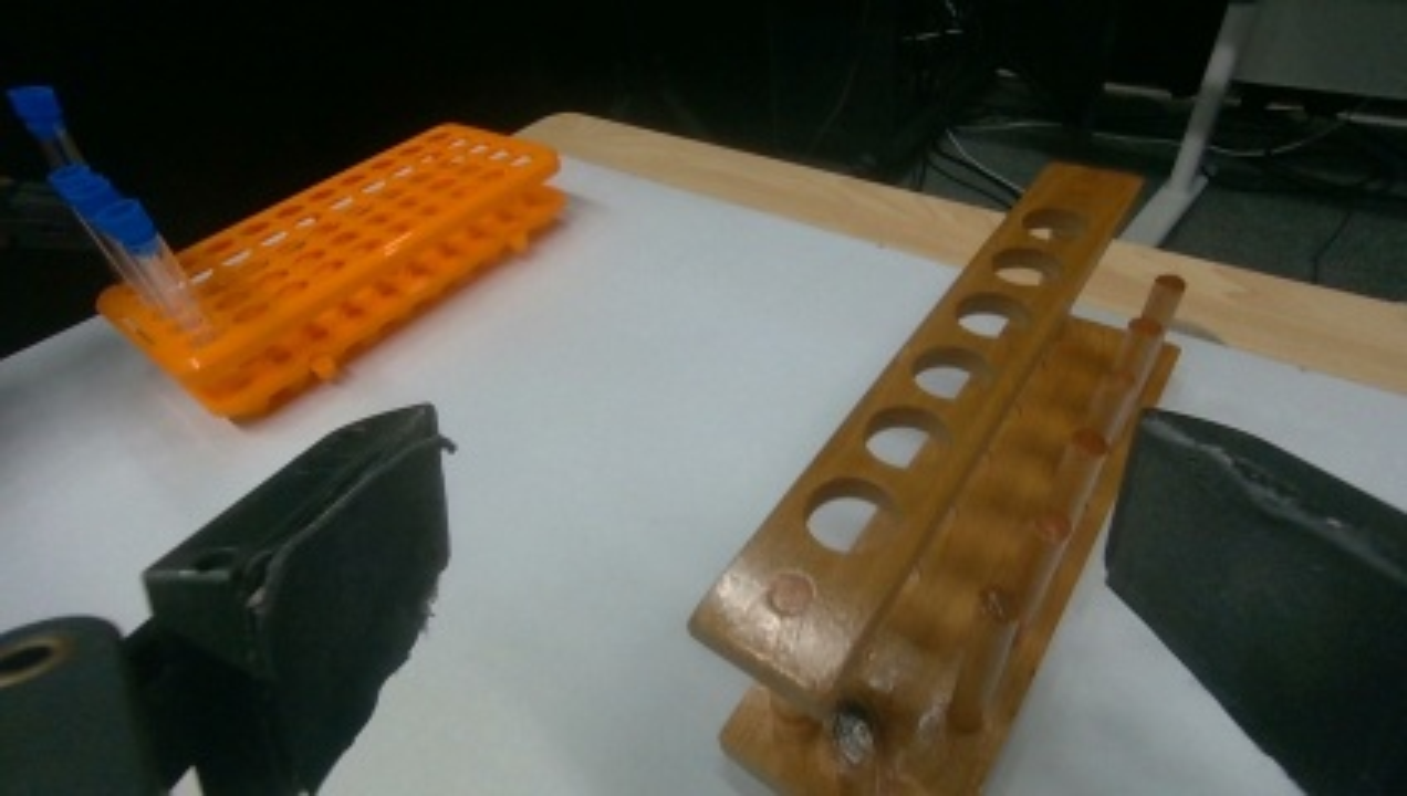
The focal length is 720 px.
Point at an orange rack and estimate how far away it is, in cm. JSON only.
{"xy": [330, 266], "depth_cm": 38.4}
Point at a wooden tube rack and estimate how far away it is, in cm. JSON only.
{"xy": [881, 605], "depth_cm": 15.8}
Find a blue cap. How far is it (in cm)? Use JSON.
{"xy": [124, 223], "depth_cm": 29.6}
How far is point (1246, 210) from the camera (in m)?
1.458
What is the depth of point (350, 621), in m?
0.068
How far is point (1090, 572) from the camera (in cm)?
24.8
